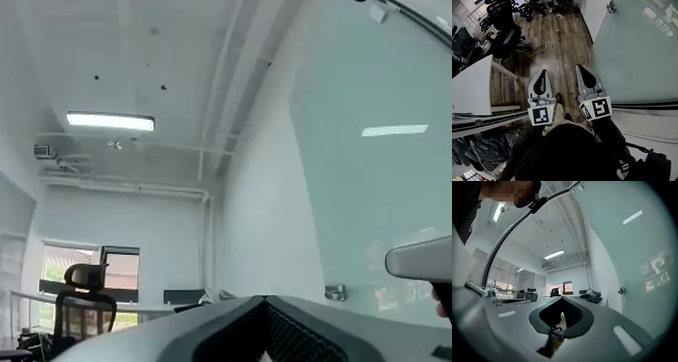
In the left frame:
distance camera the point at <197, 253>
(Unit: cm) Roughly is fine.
Around 364 cm.
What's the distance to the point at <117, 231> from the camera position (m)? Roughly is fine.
Around 3.58 m.
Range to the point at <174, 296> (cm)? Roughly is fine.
Around 304 cm.
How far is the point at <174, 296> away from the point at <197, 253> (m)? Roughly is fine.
Around 0.94 m.
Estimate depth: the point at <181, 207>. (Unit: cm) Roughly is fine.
Around 405 cm.
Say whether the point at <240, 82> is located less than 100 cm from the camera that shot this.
No.
